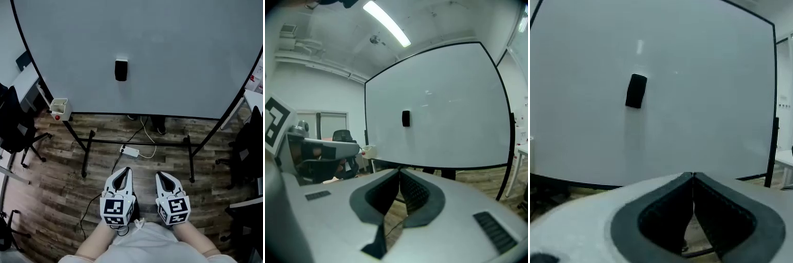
> If you measured from the camera, would the spot at (683, 154) or the spot at (618, 61) be closer?
the spot at (618, 61)
> Camera distance of the eraser at (635, 91)?
46 cm
> what is distance between the spot at (666, 67) and the eraser at (635, 91)
15 cm
> Looking at this photo, what's the depth of the spot at (666, 80)?
49 cm
> Given the spot at (666, 67) and the spot at (753, 151), return the one farther from the camera.
the spot at (753, 151)
> Based on this photo, what's the distance between the spot at (637, 54) and the spot at (618, 61)?
7 cm
> Distance, the spot at (683, 154) to the spot at (753, 151)?
36 cm
> Find which of the spot at (637, 54) and the spot at (768, 85) lies farther from the camera.
the spot at (768, 85)
